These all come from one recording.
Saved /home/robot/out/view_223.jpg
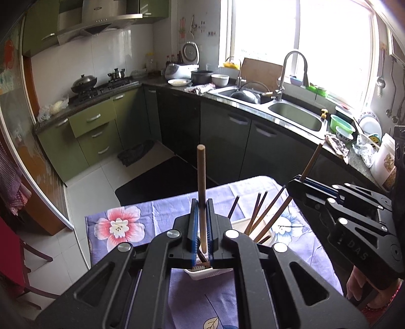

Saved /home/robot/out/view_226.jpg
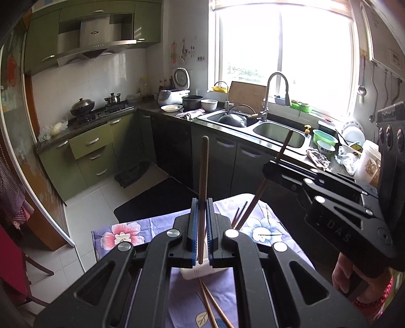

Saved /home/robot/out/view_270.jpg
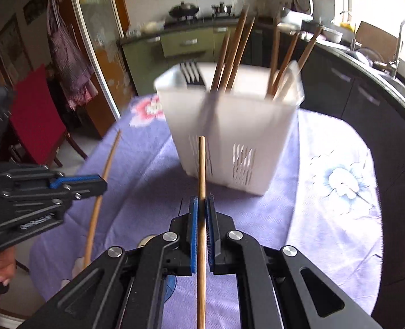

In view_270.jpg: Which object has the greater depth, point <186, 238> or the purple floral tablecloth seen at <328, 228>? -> the purple floral tablecloth seen at <328, 228>
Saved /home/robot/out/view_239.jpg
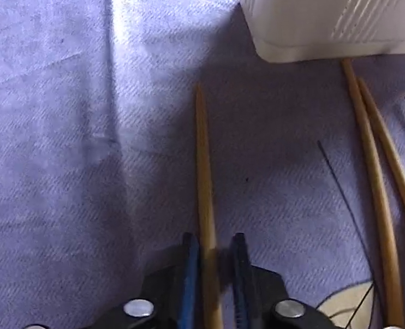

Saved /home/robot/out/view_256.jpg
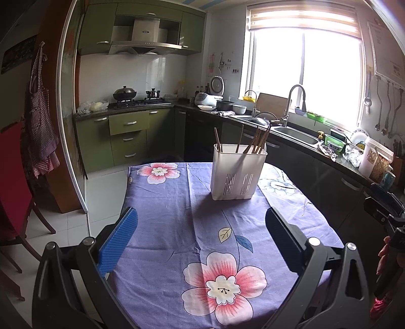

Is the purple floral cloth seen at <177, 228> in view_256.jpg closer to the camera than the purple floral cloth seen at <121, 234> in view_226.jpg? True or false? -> true
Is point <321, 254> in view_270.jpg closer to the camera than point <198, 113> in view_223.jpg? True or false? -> true
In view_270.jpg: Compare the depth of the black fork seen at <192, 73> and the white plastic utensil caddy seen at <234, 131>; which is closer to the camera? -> the white plastic utensil caddy
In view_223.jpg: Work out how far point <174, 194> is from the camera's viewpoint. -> approximately 136 cm
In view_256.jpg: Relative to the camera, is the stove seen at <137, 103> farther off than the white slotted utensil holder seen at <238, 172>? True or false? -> true
